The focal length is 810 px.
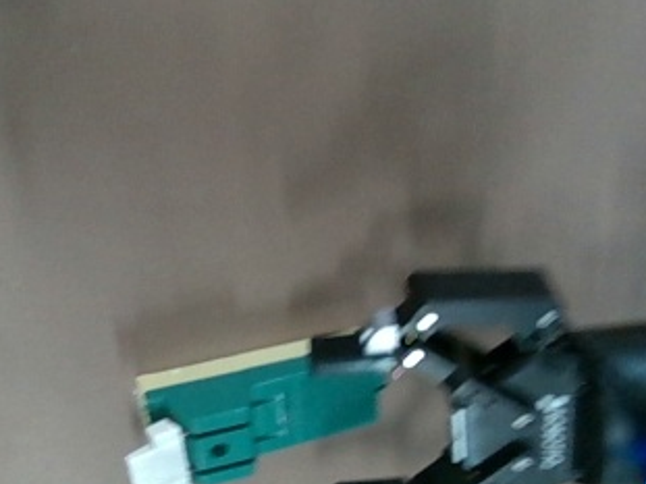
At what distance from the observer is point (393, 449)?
1.549ft

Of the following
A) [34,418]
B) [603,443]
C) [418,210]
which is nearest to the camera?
[603,443]

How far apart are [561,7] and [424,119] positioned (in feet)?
0.267

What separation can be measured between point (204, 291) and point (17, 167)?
0.355 feet

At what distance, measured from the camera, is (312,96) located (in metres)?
0.376

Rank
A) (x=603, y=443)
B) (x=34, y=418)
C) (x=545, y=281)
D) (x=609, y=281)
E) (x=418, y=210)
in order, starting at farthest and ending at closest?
(x=609, y=281) > (x=418, y=210) > (x=34, y=418) > (x=545, y=281) > (x=603, y=443)

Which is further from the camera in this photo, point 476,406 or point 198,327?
point 198,327

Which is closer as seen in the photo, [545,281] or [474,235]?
[545,281]

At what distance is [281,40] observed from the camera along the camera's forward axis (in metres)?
0.361

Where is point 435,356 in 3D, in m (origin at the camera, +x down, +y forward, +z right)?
(0.047, 0.333, 0.044)

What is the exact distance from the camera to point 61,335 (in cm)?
37.2

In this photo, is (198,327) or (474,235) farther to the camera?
(474,235)

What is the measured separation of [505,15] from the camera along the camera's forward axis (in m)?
0.396

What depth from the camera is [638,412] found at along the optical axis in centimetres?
31.2

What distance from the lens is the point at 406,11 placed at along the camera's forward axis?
37.7 centimetres

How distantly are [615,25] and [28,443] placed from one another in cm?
35.5

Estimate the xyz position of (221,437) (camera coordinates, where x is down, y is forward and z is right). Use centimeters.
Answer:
(9.2, 37.1, -4.8)

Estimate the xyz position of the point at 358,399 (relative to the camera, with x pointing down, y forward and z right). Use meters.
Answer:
(0.081, 0.412, 0.017)

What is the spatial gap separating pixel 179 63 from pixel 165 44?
10 millimetres

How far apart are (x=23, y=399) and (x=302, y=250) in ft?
0.514

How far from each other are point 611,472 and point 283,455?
18.7 centimetres

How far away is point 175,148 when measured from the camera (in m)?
0.360

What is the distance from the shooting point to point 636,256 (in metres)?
0.481
